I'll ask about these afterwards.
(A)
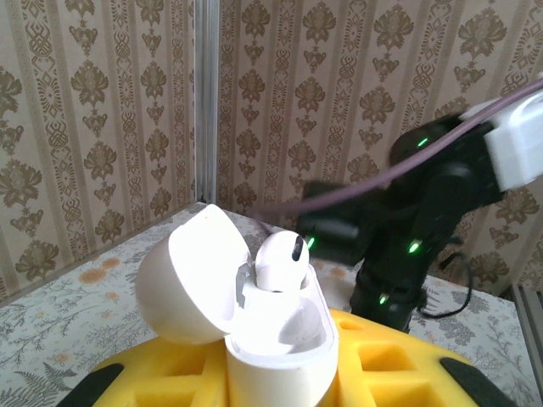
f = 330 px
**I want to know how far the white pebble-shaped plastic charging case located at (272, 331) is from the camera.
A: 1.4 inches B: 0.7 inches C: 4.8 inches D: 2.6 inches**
D

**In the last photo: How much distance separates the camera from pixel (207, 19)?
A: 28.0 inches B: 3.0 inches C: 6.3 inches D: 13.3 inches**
A

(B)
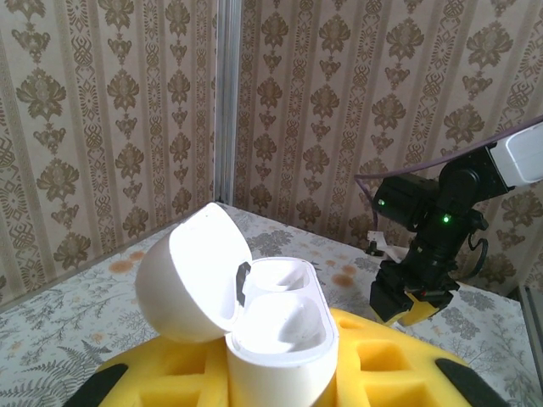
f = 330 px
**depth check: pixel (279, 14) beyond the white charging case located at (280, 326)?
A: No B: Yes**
B

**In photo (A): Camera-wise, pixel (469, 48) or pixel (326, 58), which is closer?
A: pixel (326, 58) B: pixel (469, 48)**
B

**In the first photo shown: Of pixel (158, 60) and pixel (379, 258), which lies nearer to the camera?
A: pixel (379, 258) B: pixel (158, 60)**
A

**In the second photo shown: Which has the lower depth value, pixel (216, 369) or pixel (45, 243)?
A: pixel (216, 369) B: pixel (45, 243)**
A

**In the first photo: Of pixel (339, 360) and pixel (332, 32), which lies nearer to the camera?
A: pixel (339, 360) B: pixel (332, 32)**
A

